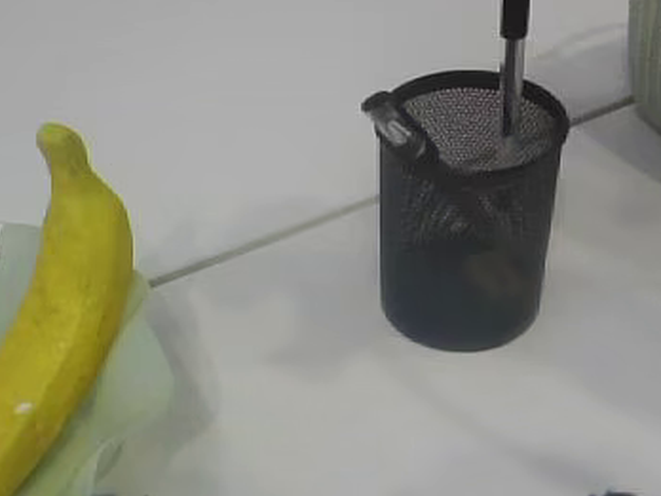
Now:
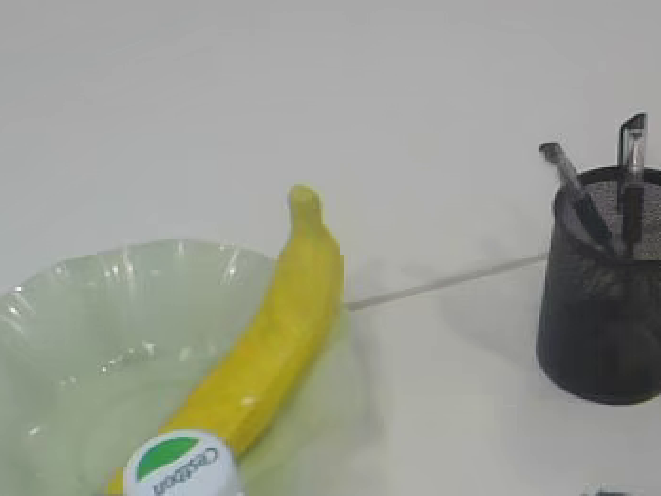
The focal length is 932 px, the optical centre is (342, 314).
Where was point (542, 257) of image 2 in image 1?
[372, 200]
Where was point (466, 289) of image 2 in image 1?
[295, 243]
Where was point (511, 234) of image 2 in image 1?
[342, 176]
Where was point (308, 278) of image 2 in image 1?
[83, 242]
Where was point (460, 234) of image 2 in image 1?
[284, 183]
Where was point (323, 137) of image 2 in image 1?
[117, 94]
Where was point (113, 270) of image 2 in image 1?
out of view
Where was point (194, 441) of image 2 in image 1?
out of view
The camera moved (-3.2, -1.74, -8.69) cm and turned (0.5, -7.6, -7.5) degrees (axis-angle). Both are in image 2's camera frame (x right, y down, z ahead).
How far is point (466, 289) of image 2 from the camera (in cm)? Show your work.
Match in image 1: (295, 243)
Lens distortion: small
Corrected for the turn = (295, 243) rotated by (-0.5, 7.6, 7.5) degrees = (428, 254)
Shift in x = 428 - 466 = -38 px
Pixels from centre = 428 - 342 = 86 px
Depth = (focal length * move right - pixels from centre * move ahead) / shift = (932 * (-3.2) - 86 * (-8.69)) / (-38) = (-2982.4 - (-747.34)) / (-38) = -2235.06 / (-38) = 58.8 cm
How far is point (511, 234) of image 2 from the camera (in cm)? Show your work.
Match in image 1: (342, 176)
Lens distortion: small
Corrected for the turn = (342, 176) rotated by (-0.5, 7.6, 7.5) degrees = (484, 192)
Shift in y = 192 - 234 = -42 px
Pixels from centre = 192 - 314 = -122 px
Depth = (focal length * move down - pixels from centre * move ahead) / shift = (932 * (-1.74) - (-122) * (-8.69)) / (-42) = (-1621.68 - 1060.18) / (-42) = -2681.86 / (-42) = 63.9 cm
